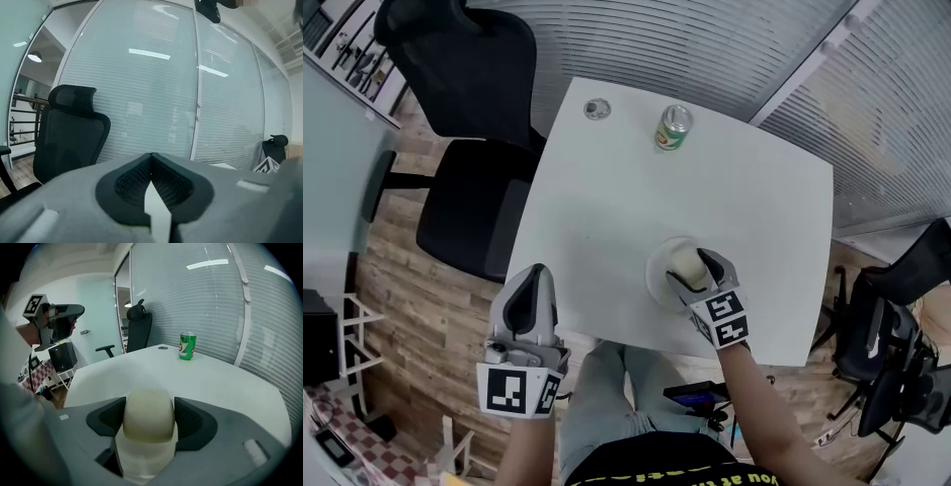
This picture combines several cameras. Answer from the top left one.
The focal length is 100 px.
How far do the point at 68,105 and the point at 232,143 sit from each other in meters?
1.275

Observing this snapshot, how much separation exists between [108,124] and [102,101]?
21.3 cm

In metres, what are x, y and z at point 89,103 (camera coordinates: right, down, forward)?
(-0.326, -0.086, 0.450)

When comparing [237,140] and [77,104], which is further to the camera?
[237,140]

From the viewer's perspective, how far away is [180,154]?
67.6 centimetres

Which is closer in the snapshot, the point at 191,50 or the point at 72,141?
the point at 72,141

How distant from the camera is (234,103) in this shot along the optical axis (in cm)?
72.0

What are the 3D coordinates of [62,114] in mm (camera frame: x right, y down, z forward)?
(-537, -25, 464)

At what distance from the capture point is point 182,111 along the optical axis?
0.666 m

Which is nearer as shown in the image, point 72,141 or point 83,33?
point 72,141

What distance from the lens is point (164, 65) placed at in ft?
2.092

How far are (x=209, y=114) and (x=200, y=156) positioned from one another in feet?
1.099

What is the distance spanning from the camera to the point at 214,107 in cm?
69.0

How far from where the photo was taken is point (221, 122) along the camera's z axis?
27.71 inches

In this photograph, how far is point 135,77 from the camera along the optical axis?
621mm

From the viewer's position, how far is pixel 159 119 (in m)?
0.653

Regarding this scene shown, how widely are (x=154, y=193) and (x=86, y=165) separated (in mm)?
360

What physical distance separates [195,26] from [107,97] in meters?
1.092

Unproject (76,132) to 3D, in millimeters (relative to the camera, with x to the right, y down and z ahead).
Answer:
(-411, 75, 461)

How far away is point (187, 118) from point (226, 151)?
0.503m

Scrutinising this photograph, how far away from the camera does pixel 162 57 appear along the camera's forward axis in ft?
2.076
